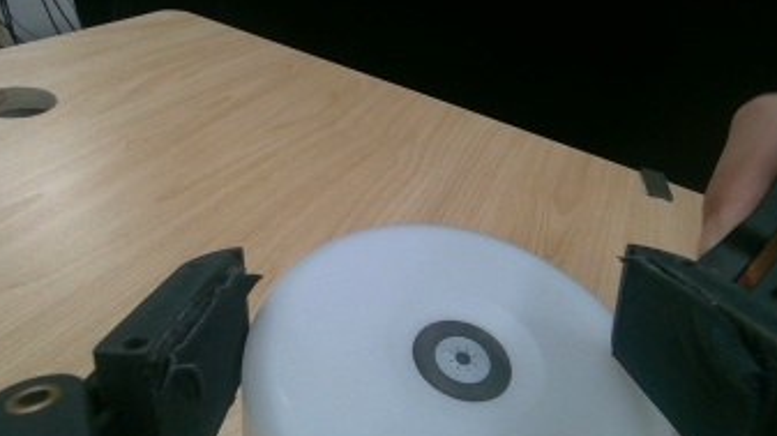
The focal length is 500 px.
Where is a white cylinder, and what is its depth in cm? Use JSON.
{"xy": [448, 407], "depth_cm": 8.1}
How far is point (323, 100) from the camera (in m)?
0.443
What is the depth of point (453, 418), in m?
0.079
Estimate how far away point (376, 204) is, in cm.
33.7
